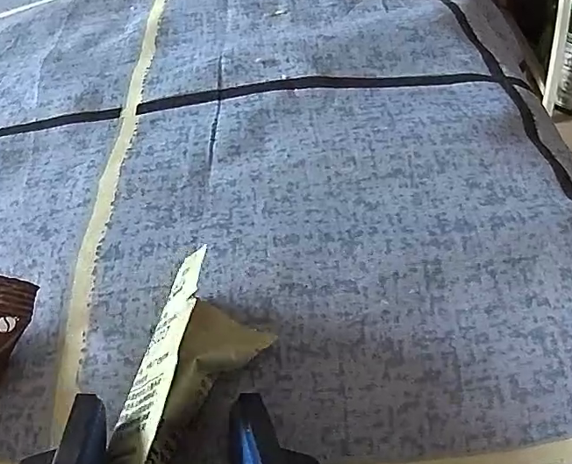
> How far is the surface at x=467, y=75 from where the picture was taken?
about 22 cm
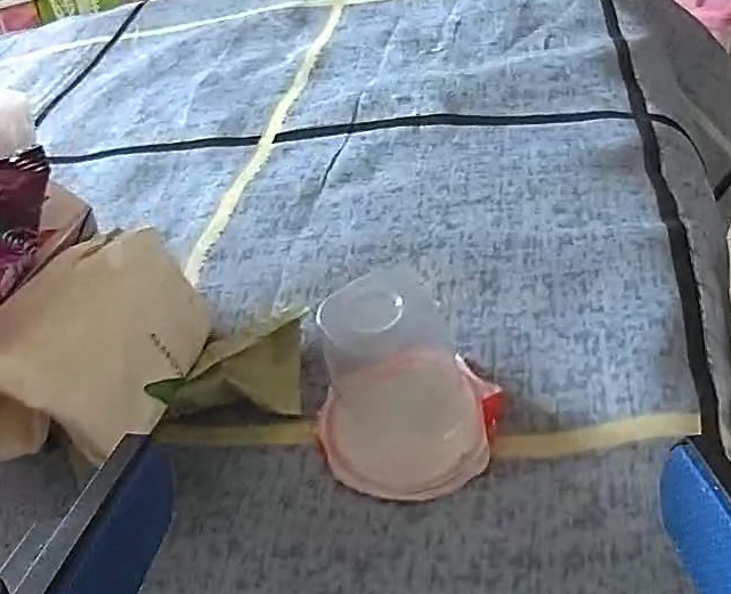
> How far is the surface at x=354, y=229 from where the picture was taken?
about 24 cm
